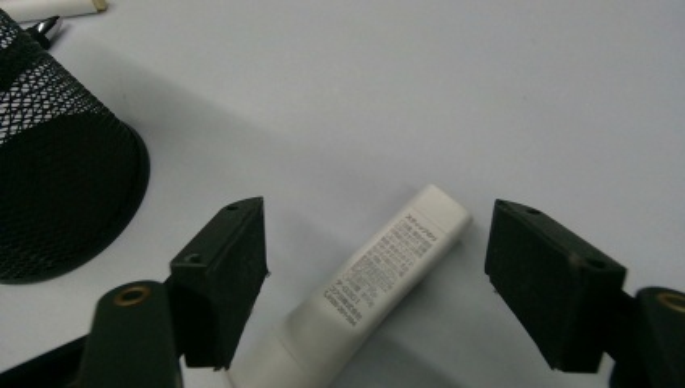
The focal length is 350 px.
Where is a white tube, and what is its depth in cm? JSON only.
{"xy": [298, 359], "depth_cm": 9.8}
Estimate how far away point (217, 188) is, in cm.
15.1
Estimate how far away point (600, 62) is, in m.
0.16
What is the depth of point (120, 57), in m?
0.19
